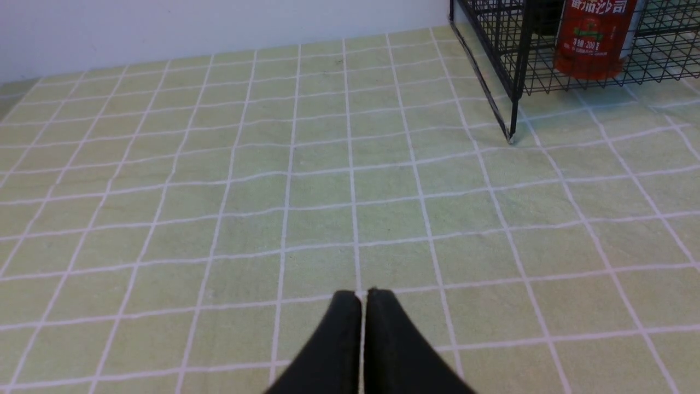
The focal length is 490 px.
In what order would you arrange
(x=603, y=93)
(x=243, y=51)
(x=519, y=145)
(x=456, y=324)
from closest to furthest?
(x=456, y=324), (x=519, y=145), (x=603, y=93), (x=243, y=51)

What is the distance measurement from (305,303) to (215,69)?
0.332 metres

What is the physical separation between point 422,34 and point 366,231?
0.988 ft

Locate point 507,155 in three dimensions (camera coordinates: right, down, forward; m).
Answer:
(0.117, -0.036, 0.373)

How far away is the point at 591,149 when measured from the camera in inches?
14.52

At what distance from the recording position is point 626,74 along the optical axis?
1.441 ft

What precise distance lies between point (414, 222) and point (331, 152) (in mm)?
104

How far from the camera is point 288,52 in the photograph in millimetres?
539

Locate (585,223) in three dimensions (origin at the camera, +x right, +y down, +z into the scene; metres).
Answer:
(0.148, 0.013, 0.315)

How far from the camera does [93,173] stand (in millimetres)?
405

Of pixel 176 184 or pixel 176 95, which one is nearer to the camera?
pixel 176 184

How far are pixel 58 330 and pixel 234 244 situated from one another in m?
0.111

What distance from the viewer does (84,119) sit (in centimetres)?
47.2

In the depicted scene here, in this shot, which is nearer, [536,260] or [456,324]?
[456,324]

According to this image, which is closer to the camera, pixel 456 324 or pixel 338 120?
pixel 456 324

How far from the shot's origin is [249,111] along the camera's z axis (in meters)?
0.455

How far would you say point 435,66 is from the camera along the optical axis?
0.486m

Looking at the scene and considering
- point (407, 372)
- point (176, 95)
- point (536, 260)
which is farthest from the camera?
point (176, 95)

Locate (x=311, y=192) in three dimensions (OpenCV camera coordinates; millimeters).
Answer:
(-30, -8, 363)

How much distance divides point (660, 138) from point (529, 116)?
0.313 ft

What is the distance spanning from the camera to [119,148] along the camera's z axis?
42.9 cm

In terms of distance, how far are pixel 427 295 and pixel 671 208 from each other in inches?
6.79

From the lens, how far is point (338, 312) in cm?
10.1
